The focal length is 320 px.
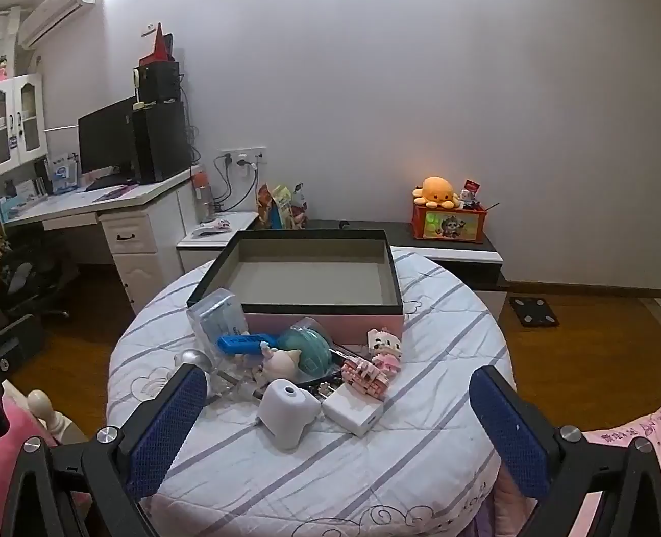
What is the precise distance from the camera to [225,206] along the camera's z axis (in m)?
1.616

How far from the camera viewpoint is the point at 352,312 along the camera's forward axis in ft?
1.211

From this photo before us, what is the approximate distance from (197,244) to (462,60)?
1489 millimetres

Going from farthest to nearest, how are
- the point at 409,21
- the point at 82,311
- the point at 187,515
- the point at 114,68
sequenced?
the point at 82,311 → the point at 114,68 → the point at 409,21 → the point at 187,515

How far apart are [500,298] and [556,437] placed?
1419 millimetres

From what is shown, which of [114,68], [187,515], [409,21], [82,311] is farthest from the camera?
[82,311]

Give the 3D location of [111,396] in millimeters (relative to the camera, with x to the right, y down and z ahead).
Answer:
(-276, 157, 299)

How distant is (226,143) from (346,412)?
1.517 m

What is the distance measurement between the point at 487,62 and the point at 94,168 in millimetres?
2164

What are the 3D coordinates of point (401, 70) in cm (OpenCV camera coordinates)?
(31.9, -90.7, 120.4)

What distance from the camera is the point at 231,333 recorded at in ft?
1.126

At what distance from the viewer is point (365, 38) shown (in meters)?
1.147

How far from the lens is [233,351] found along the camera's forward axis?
30.7 cm

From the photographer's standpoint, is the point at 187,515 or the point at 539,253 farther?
the point at 539,253

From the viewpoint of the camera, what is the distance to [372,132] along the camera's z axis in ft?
4.486

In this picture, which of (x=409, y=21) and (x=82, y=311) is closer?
(x=409, y=21)

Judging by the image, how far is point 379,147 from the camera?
4.590ft

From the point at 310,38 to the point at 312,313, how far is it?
4.512 feet

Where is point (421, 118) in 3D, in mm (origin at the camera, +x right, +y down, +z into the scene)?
(420, -702, 1304)

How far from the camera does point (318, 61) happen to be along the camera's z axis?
1227 millimetres

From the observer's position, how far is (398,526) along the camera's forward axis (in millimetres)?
194

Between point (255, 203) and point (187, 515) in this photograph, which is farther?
point (255, 203)

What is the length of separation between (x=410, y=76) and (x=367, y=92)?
21.9 centimetres
